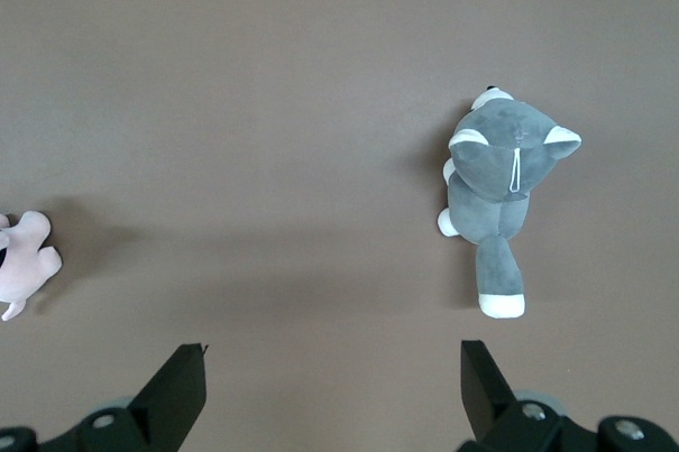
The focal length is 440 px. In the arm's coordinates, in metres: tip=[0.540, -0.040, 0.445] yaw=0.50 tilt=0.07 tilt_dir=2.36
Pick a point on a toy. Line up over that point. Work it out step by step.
Toy: pixel (505, 146)
Where the gripper would land: (357, 216)
Offset right in the image ≈ 0.160 m
Offset up in the image ≈ 0.088 m
Image right, in the arm's axes = (cos(yaw), sin(yaw)) = (cos(0.50), sin(0.50)) = (0.878, 0.479)
Image up, in the arm's axes = (-sin(yaw), cos(yaw)) = (-0.479, 0.878)
Move = offset right * image right + offset up * image up = 0.160 * (0.878, 0.479) + 0.088 * (-0.479, 0.878) = (0.098, 0.154) m
New position = tip + move = (0.540, -0.040) + (0.098, 0.154) = (0.638, 0.114) m
Distance to move = sqrt(0.098^2 + 0.154^2) = 0.183 m
Lined up to begin with (within 0.02 m)? 0.183 >= 0.02, so no
